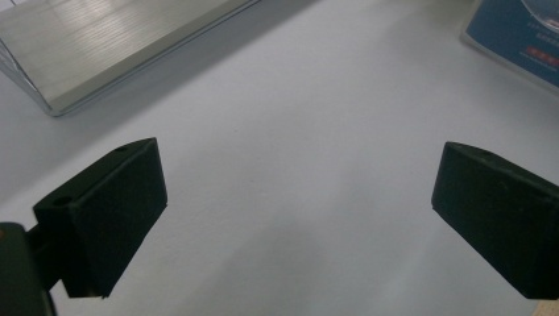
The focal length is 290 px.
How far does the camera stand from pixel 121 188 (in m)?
0.072

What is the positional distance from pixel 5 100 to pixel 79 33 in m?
0.073

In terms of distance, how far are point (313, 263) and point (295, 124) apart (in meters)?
0.085

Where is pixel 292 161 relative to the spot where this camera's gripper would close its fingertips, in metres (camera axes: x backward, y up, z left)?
(-0.055, 0.000, 0.003)

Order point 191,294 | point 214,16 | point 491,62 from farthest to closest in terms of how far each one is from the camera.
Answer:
point 214,16 > point 491,62 > point 191,294

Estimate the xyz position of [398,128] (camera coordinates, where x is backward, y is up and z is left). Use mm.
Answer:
(-176, 18, -73)

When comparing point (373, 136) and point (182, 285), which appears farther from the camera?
point (373, 136)

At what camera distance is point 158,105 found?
0.197 meters

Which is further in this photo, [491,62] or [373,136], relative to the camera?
[491,62]

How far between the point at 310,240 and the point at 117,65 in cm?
17.9

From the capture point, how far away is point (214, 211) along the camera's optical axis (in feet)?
0.500

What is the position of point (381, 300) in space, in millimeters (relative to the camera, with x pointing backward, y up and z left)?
(-125, -63, -45)

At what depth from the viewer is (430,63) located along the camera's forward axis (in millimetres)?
205

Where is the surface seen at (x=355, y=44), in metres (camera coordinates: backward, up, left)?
(-0.222, 0.089, -0.059)

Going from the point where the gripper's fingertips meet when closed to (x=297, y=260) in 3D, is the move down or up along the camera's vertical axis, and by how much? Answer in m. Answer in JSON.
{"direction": "down", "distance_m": 0.047}

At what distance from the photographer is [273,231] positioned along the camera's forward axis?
0.145 m

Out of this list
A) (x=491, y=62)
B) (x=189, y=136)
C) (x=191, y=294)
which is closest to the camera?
(x=191, y=294)

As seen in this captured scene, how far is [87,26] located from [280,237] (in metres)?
0.231

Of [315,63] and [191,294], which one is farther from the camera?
[315,63]

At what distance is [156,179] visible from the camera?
0.088 m

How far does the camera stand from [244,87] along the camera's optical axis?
202 millimetres

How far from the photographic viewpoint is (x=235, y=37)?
0.234 meters

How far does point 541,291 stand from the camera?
6.4 cm

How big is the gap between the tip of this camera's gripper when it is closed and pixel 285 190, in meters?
0.048

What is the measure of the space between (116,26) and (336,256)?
23.8 centimetres

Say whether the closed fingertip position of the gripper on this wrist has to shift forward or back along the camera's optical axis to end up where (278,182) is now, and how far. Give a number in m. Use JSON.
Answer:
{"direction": "forward", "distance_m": 0.048}

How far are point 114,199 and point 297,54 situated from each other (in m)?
0.182
